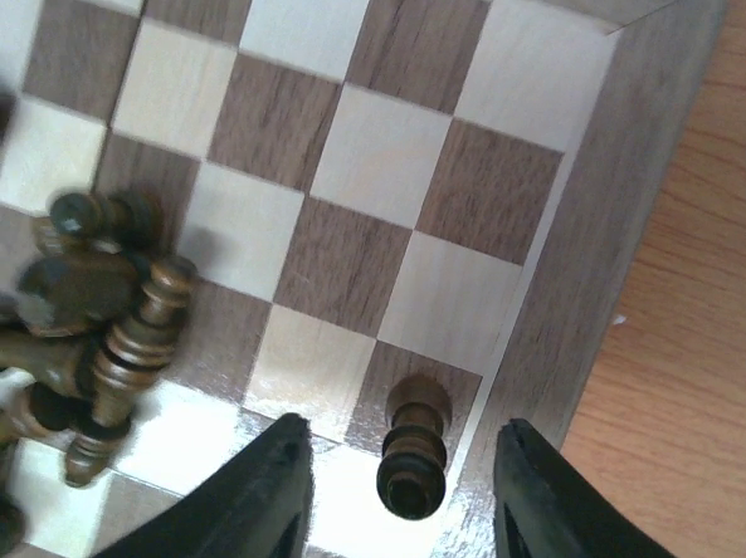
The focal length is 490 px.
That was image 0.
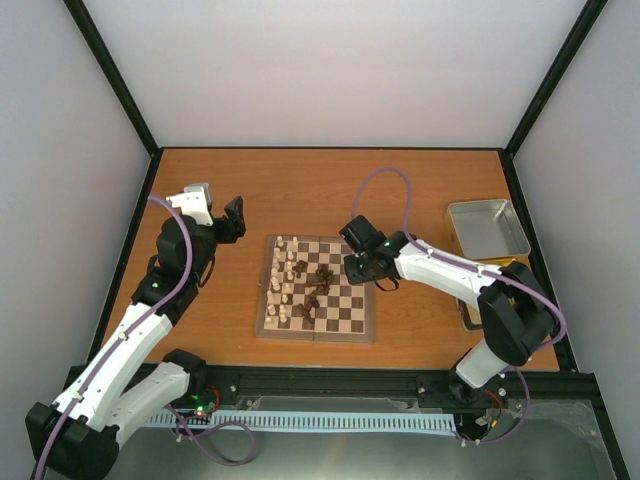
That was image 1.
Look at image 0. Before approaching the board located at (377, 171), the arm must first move 0.9 centimeters left and 3.6 centimeters up.
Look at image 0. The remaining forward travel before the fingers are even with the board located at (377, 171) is 5.6 centimeters.
